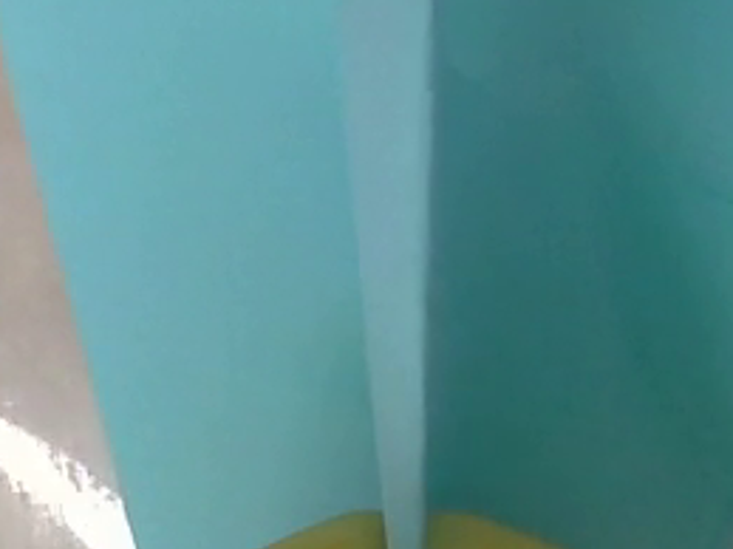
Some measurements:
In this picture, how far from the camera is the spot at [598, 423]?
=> About 9.4 centimetres
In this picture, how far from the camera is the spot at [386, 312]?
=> About 9.8 centimetres
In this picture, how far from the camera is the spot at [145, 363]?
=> About 10.6 centimetres
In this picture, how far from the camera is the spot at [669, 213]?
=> About 9.1 centimetres
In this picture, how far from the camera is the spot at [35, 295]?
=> About 10.9 centimetres
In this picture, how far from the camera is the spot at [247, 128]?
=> About 10.3 centimetres
